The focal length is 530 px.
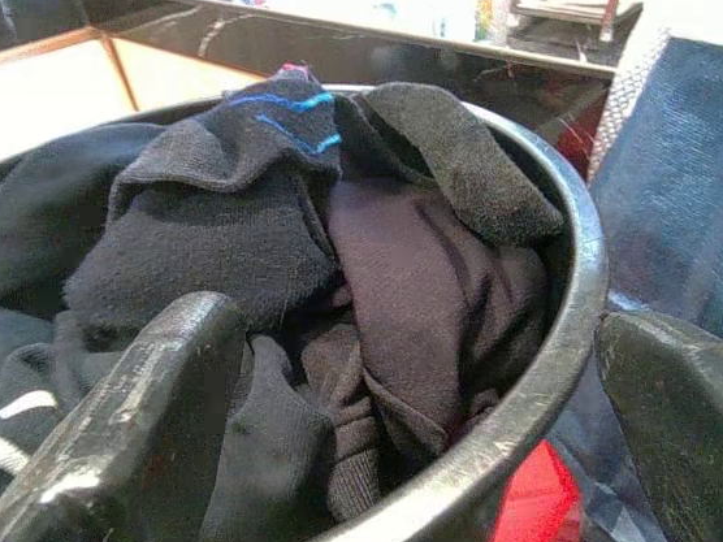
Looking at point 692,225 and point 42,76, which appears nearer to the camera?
point 692,225

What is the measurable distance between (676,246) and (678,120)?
0.292 feet

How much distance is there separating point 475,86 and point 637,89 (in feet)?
0.676

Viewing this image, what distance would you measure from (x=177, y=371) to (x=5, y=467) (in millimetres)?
81

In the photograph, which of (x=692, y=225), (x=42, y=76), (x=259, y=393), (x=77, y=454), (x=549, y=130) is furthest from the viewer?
(x=42, y=76)

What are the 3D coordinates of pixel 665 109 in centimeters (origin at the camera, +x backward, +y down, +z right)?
(-36.3, -11.4, 21.4)

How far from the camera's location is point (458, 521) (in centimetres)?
9.2

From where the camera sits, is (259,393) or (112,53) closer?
(259,393)

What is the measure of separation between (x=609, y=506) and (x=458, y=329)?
17.96 inches

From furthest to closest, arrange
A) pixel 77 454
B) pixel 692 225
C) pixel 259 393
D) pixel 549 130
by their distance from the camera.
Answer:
pixel 549 130, pixel 692 225, pixel 259 393, pixel 77 454

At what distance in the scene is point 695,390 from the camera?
0.228 ft

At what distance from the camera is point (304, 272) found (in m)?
0.169

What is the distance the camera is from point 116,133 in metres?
0.235

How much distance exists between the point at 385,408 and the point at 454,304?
0.119 ft

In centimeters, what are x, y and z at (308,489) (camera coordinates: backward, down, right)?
(-12.0, 5.0, -1.2)

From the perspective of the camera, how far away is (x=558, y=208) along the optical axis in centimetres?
17.8

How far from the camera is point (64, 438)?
62 millimetres

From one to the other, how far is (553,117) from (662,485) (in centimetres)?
50.8

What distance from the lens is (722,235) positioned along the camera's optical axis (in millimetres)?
346

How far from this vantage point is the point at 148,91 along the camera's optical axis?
1.067 metres

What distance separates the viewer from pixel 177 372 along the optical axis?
0.070 metres

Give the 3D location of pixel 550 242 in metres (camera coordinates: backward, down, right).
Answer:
(-0.176, -0.010, 0.064)

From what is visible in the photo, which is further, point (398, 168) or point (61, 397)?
point (398, 168)
